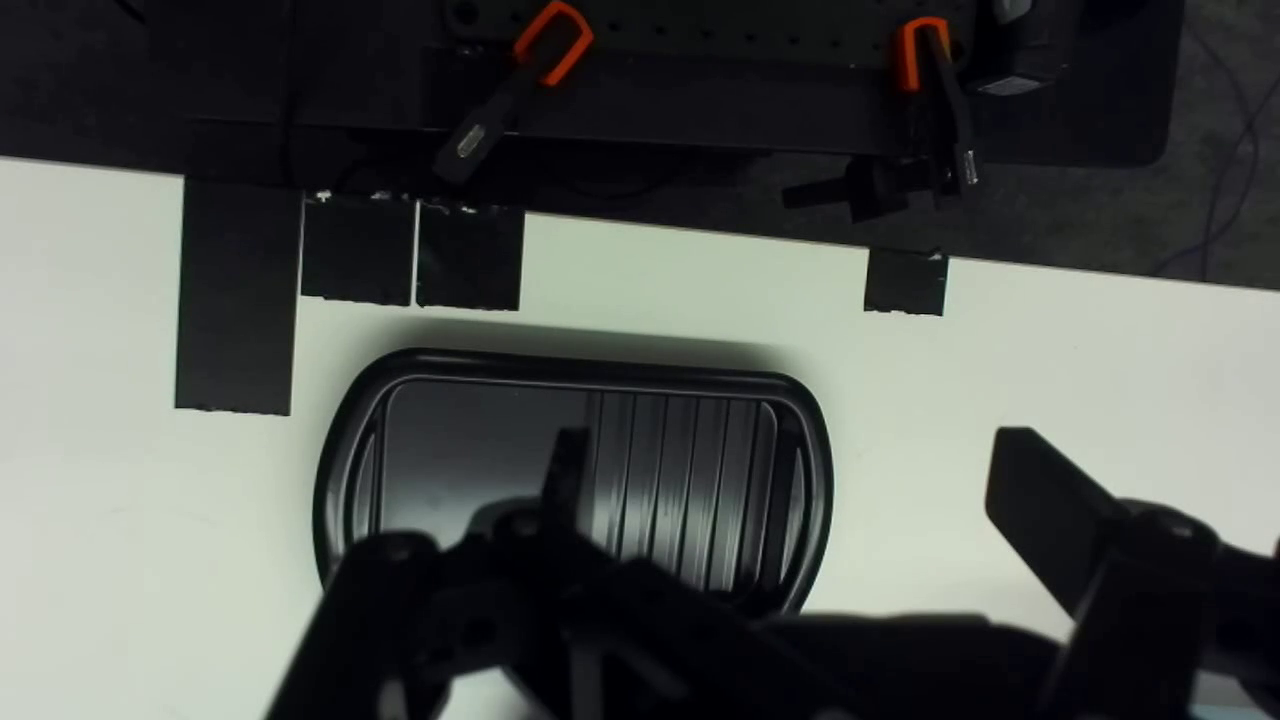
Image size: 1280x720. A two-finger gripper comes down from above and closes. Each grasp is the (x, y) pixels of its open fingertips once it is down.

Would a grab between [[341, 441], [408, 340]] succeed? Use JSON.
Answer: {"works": false, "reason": "finger_hits_object"}

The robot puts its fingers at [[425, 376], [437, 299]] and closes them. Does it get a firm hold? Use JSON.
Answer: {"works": false, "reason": "off_balance"}

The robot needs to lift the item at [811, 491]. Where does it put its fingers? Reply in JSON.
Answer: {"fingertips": [[605, 409], [621, 337]]}

